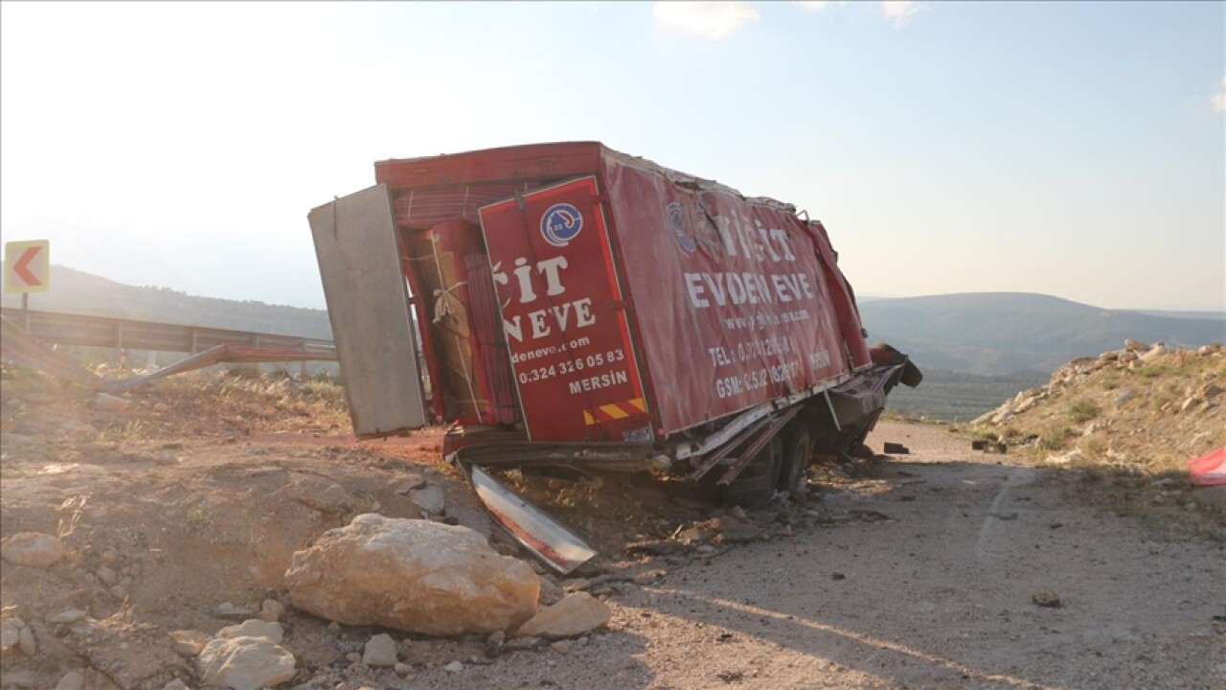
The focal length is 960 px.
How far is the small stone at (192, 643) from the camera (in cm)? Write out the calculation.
Opposite edges: (169, 637), (211, 637)
True size: about 20.4 cm
Size in the image = 211 - 169 = 42 px
Distance = focal length * true size / size in the image = 960 * 20.4 / 42 = 466.3 cm
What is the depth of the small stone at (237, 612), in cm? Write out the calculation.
Opposite edges: (215, 609), (256, 616)
True size: about 22.6 cm
Size in the image = sqrt((256 - 215)^2 + (616 - 609)^2) = 42 px
Distance = focal length * true size / size in the image = 960 * 22.6 / 42 = 516.6 cm
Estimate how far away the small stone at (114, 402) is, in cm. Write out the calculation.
Opposite edges: (94, 398), (130, 406)
True size: about 36.3 cm
Size in the image = sqrt((130 - 94)^2 + (406 - 398)^2) = 37 px
Distance = focal length * true size / size in the image = 960 * 36.3 / 37 = 941.8 cm
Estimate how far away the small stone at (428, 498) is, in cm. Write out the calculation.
Opposite edges: (408, 498), (444, 498)
True size: about 29.0 cm
Size in the image = 444 - 408 = 36 px
Distance = focal length * true size / size in the image = 960 * 29.0 / 36 = 773.3 cm
